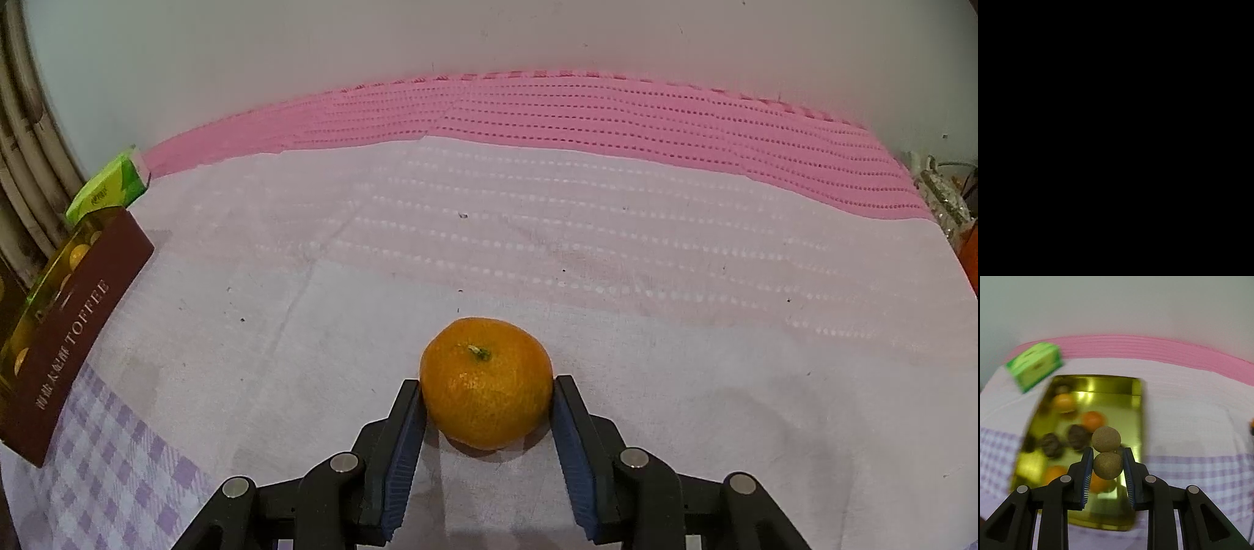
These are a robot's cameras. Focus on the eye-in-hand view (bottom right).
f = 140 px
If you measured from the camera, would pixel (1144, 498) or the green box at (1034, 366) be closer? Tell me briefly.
Going with pixel (1144, 498).
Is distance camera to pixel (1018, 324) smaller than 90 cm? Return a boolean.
true
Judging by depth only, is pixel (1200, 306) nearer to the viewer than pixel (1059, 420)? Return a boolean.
false
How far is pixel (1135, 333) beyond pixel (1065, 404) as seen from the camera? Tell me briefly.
About 19.5 cm.
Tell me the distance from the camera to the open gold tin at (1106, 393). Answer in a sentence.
Its depth is about 28.8 cm.
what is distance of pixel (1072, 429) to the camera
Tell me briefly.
Approximately 21.1 cm.
